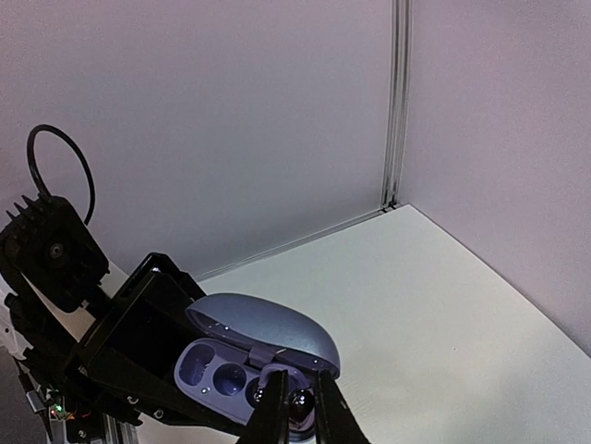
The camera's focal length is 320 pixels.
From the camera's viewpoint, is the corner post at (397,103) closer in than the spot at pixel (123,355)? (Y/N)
N

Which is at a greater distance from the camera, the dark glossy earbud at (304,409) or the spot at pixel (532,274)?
the spot at pixel (532,274)

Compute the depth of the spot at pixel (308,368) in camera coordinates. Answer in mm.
98 mm

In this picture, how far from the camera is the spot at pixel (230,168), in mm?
577 mm

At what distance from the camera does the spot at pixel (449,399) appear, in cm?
37.0 cm

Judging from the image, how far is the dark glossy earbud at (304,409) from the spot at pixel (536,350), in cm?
53.6 cm

